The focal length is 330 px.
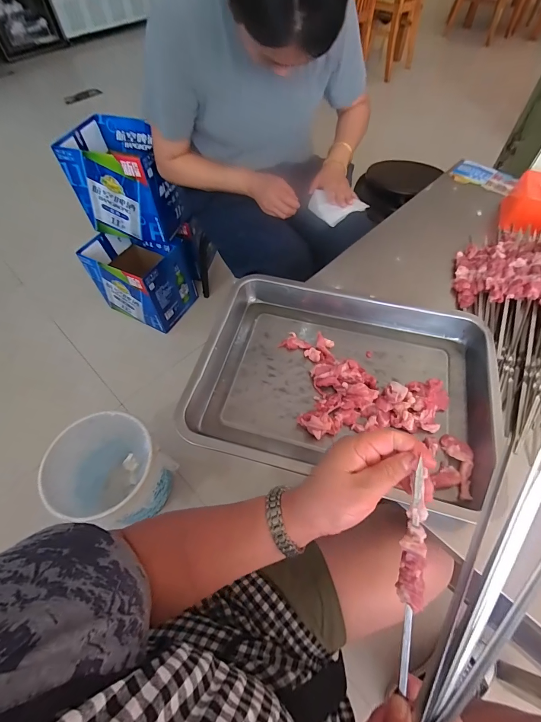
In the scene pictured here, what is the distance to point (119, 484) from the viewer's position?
0.98m

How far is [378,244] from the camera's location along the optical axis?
24.16 inches

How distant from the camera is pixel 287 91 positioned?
28.68 inches

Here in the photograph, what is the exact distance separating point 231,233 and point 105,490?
31.63 inches

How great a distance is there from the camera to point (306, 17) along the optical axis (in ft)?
1.57

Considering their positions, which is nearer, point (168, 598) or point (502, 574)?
point (502, 574)

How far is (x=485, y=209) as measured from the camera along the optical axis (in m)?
0.69

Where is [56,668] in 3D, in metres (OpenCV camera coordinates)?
(-0.093, 0.133, 0.142)

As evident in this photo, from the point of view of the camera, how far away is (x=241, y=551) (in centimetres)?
29.3

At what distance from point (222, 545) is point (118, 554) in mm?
87

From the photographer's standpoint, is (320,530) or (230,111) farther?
(230,111)

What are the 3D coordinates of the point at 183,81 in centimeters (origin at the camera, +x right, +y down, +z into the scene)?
(-18.2, -58.6, 68.6)

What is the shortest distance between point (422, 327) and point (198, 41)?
27.36 inches

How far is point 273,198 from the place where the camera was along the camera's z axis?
79.5 cm

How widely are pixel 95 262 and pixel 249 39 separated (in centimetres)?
78.2

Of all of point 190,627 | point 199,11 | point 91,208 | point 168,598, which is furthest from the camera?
point 91,208

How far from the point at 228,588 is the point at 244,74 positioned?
3.047 feet

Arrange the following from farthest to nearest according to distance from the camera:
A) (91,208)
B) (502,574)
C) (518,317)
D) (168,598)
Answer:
(91,208) > (518,317) > (168,598) > (502,574)

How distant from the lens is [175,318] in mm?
1224

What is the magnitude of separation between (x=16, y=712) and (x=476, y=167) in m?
1.05

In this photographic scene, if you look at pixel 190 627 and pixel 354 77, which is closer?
pixel 190 627

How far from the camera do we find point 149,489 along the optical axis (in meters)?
0.75

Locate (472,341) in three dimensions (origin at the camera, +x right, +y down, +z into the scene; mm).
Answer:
(287, -28, 465)
